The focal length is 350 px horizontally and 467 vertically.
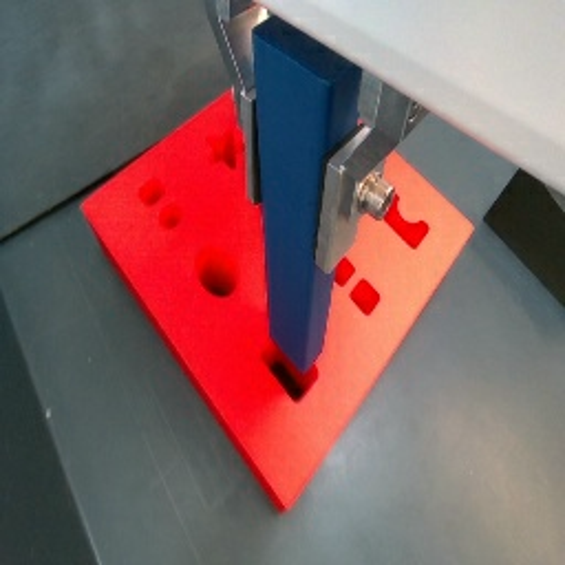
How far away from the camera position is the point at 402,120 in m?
0.095

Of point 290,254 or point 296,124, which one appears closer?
point 296,124

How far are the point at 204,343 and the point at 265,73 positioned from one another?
15.5cm

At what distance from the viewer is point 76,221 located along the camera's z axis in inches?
12.59

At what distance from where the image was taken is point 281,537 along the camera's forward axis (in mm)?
237

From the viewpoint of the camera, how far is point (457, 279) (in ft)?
1.068

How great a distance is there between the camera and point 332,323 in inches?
9.67

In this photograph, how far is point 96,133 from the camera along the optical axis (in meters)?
0.323

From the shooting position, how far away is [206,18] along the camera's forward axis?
355 millimetres

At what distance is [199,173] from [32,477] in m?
0.198

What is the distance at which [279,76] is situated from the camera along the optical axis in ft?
0.345

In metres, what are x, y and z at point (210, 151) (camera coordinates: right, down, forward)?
(-0.056, -0.087, 0.299)

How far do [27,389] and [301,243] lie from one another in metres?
0.236

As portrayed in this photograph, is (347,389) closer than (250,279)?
Yes

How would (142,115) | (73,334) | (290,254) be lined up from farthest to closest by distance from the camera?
(142,115) > (73,334) > (290,254)

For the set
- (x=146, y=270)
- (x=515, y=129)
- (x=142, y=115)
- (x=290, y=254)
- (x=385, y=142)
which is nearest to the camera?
(x=515, y=129)

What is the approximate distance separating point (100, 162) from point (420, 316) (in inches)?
12.50

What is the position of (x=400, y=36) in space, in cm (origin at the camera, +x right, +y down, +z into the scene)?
(2.4, -3.7, 6.7)

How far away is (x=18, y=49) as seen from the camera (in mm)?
287

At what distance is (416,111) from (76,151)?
0.322 meters

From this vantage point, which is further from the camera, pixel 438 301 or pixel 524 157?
pixel 438 301

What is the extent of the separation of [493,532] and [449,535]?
3.3cm

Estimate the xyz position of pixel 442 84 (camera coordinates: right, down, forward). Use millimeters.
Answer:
(32, -29, 66)
